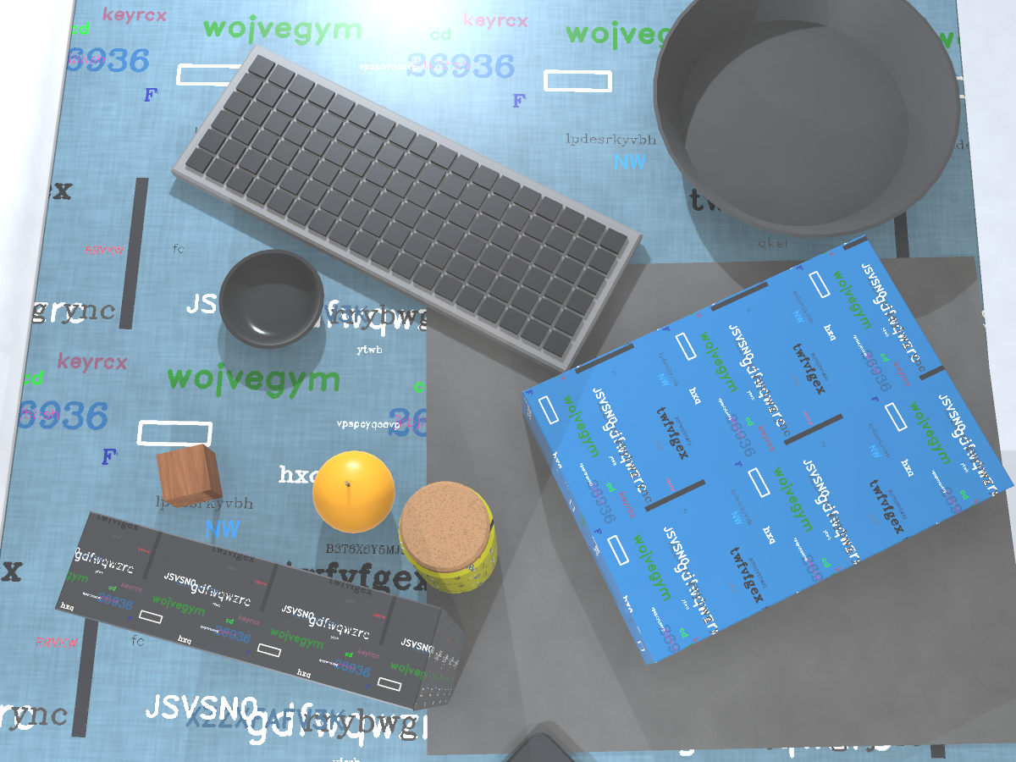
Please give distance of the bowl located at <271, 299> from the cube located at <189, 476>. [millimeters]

156

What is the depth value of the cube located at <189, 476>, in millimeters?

836

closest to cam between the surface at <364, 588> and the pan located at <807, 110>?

surface at <364, 588>

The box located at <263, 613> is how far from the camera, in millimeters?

566

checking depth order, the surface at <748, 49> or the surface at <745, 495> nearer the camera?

surface at <745, 495>

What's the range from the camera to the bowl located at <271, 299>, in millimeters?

903

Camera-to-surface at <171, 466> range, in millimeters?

838

